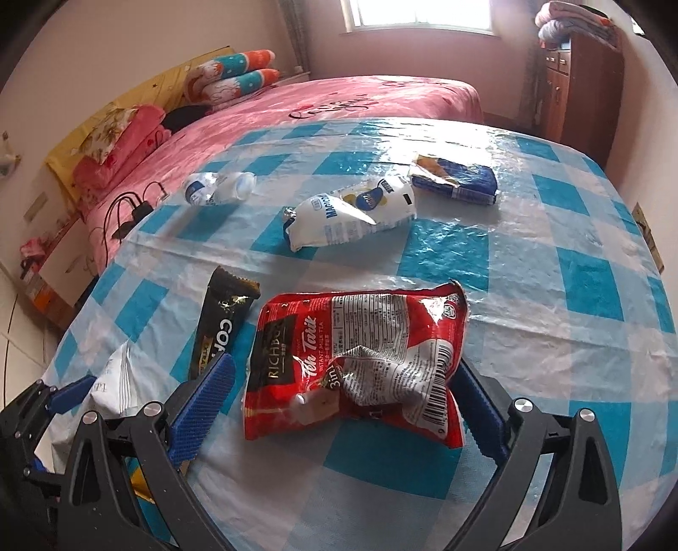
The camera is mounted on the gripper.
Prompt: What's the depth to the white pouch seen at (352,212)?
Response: Roughly 6.5 in.

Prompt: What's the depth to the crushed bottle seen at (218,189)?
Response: Roughly 9.1 in.

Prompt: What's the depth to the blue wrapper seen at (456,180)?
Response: Roughly 7.1 in.

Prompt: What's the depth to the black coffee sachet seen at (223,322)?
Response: Roughly 5.2 in.

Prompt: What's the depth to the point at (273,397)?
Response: Roughly 3.8 in.

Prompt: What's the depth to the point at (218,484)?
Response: Roughly 3.5 in.

